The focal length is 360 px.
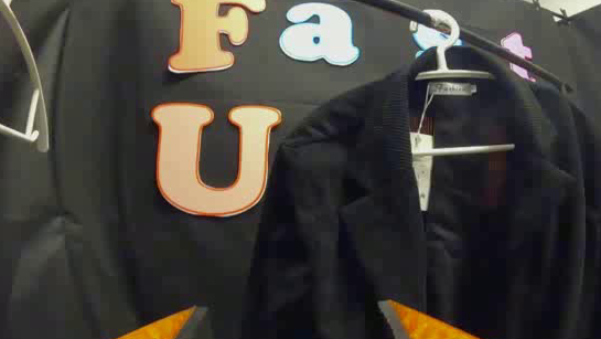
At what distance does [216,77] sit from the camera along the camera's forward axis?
0.916 meters

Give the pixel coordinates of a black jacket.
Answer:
[437, 253]

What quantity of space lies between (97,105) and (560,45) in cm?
150.5

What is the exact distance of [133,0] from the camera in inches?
35.04

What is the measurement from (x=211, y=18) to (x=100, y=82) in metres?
0.386

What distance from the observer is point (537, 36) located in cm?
90.1

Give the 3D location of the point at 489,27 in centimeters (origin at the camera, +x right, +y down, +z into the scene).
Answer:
(60.9, -50.4, 92.7)

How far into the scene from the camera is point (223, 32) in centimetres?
92.5

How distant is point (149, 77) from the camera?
89.5cm

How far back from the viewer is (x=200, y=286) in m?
0.882

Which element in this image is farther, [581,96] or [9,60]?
[581,96]

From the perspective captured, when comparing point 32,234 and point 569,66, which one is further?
point 569,66

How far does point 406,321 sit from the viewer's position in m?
0.128

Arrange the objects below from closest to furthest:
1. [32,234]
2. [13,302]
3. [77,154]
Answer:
[13,302] → [32,234] → [77,154]

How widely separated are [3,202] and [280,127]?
748 millimetres

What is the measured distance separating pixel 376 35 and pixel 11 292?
4.175ft

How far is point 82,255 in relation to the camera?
2.627 ft

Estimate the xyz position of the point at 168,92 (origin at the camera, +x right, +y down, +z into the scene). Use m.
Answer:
(-0.364, -0.237, 0.900)
